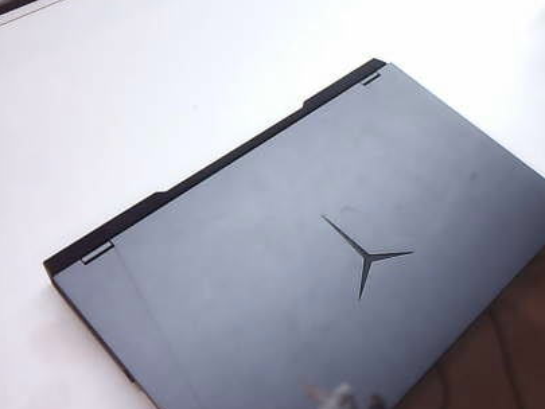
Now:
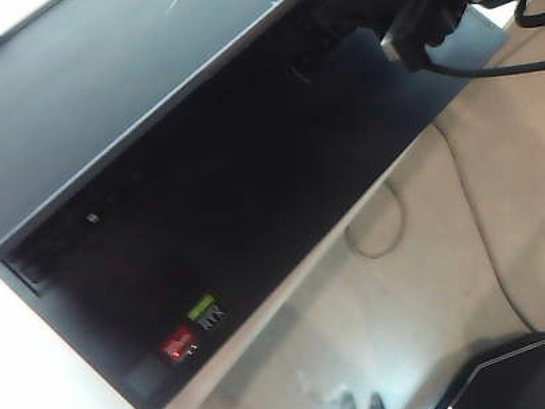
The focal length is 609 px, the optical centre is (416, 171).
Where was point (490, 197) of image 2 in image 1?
[536, 386]
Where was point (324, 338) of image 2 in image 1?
out of view
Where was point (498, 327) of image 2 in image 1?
out of view
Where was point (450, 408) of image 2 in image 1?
out of view
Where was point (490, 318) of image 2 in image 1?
out of view
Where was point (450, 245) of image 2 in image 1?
out of view
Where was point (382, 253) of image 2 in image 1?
out of view
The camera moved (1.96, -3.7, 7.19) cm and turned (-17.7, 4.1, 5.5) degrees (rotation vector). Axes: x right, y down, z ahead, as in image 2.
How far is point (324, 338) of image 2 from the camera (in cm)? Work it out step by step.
In image 1: out of view, so can't triangulate
Depth ≈ 111.4 cm
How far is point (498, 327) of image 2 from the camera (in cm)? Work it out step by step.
In image 1: out of view, so can't triangulate
Depth ≈ 116.2 cm
